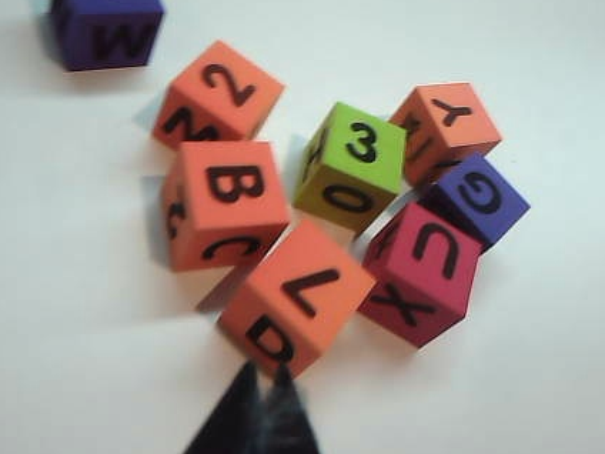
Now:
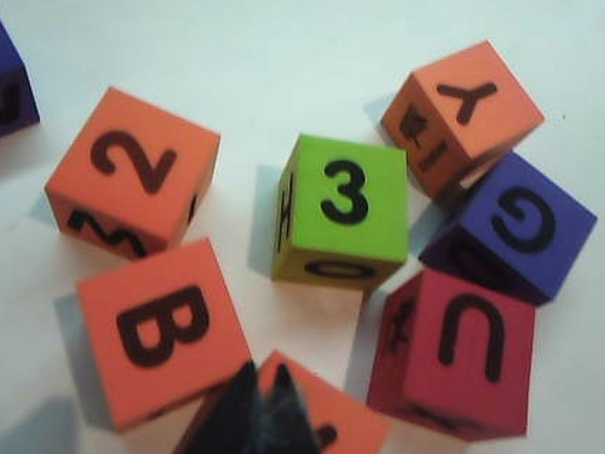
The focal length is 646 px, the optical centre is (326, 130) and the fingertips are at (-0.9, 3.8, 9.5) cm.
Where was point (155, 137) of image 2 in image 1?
[243, 76]
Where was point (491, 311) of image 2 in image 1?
[451, 239]
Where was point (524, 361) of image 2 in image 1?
[469, 274]
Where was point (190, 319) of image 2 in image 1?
[252, 184]
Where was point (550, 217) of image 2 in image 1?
[498, 196]
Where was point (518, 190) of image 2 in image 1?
[479, 175]
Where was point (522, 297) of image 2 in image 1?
[473, 237]
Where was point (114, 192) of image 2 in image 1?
[214, 98]
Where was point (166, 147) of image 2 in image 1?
[249, 83]
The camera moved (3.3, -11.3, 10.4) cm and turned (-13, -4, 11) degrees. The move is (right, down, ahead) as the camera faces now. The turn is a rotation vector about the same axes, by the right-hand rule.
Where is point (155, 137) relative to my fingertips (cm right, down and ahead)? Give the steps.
Same point in image 1: (243, 76)
Lens distortion: small
Corrected for the turn = (243, 76) rotated by (13, 4, -11) degrees = (262, -62)
Shift in y = -62 - 137 = -199 px
Pixels from centre = -62 - 130 = -192 px
Depth = (focal length * move down - pixels from centre * move ahead) / shift = (646 * (-11.3) - (-192) * 10.4) / (-199) = (-7299.8 - (-1996.8)) / (-199) = -5303 / (-199) = 26.6 cm
Right of the camera = (x - centre x) * depth / focal length = (155 - 326) * 26.6 / 646 = -7.0 cm
Down from the camera = (y - centre y) * depth / focal length = (137 - 130) * 26.6 / 646 = 0.3 cm
From the fingertips = (right, down, depth) - fingertips = (-7.0, 0.3, 26.6) - (-0.9, 3.8, 9.5) = (-6.1, -3.5, 17.1) cm
Between the fingers? no
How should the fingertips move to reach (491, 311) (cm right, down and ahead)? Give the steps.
Same point in image 1: (451, 239)
Lens distortion: small
Corrected for the turn = (451, 239) rotated by (13, 4, -11) degrees = (502, 62)
Shift in y = 62 - 311 = -249 px
Pixels from centre = 62 - 130 = -68 px
Depth = (focal length * move down - pixels from centre * move ahead) / shift = (646 * (-11.3) - (-68) * 10.4) / (-249) = (-7299.8 - (-707.2)) / (-249) = -6592.6 / (-249) = 26.5 cm
Right of the camera = (x - centre x) * depth / focal length = (491 - 326) * 26.5 / 646 = 6.8 cm
Down from the camera = (y - centre y) * depth / focal length = (311 - 130) * 26.5 / 646 = 7.4 cm
From the fingertips = (right, down, depth) - fingertips = (6.8, 7.4, 26.5) - (-0.9, 3.8, 9.5) = (7.7, 3.6, 17.0) cm
Between the fingers? no
